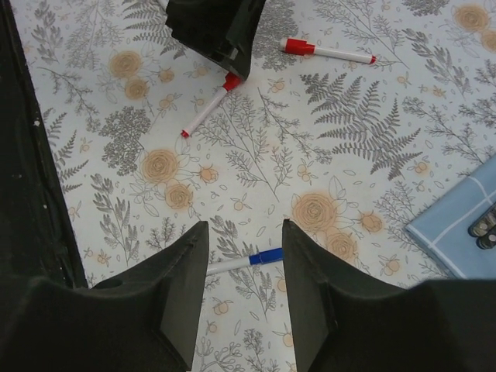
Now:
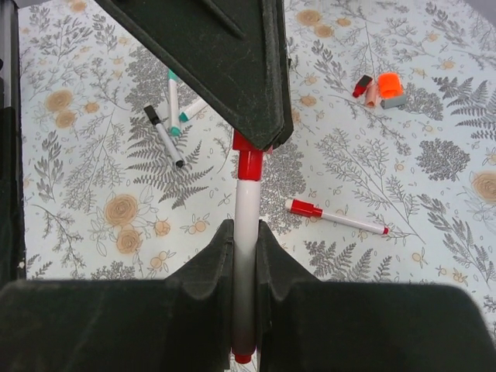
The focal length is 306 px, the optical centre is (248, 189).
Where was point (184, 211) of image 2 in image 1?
[186, 60]
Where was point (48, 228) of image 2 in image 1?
[57, 85]
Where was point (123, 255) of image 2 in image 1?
[133, 100]
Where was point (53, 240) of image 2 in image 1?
[64, 95]
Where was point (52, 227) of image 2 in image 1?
[60, 84]
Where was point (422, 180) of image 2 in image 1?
[407, 17]
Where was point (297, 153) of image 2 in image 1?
[289, 2]
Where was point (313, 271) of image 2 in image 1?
[309, 98]
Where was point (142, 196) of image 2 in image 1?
[143, 51]
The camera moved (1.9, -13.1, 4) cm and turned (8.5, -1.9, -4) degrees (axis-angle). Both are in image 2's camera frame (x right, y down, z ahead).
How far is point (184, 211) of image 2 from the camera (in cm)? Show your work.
In image 1: (186, 60)
Lens distortion: small
Without the rotation = (186, 60) rotated by (-8.5, 1.9, 4) degrees = (206, 108)
Parallax in y = 108 - 211 = -103 px
Pixels from centre = 108 - 189 = -81 px
Depth = (focal length * move down - pixels from centre * move ahead) / parallax = (306 * (-13.1) - (-81) * 4) / (-103) = (-4008.6 - (-324)) / (-103) = -3684.6 / (-103) = 35.8 cm
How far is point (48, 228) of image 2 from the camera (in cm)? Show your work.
In image 1: (57, 85)
Lens distortion: small
Without the rotation = (57, 85) rotated by (-8.5, 1.9, 4) degrees = (84, 123)
Parallax in y = 123 - 228 = -105 px
Pixels from centre = 123 - 189 = -66 px
Depth = (focal length * move down - pixels from centre * move ahead) / parallax = (306 * (-13.1) - (-66) * 4) / (-105) = (-4008.6 - (-264)) / (-105) = -3744.6 / (-105) = 35.7 cm
